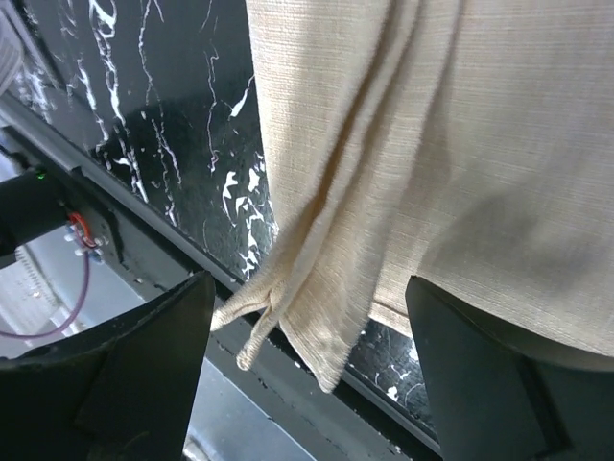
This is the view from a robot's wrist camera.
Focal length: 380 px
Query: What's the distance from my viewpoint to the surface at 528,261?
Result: That's 4.9 inches.
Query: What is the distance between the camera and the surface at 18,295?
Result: I'd say 33.2 inches.
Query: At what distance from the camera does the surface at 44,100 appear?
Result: Roughly 12.5 inches.
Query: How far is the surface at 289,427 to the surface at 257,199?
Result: ~9.4 inches
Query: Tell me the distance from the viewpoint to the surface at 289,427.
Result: The depth is 13.4 inches.
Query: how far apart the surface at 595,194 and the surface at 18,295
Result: Straight line: 41.8 inches.
